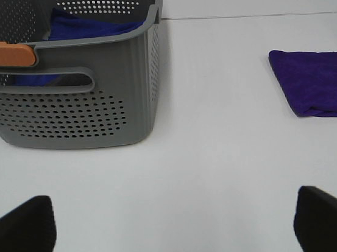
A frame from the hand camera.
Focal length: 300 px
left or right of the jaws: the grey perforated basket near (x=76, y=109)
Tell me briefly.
Relative to the end effector, the grey perforated basket near (x=76, y=109) falls on the left.
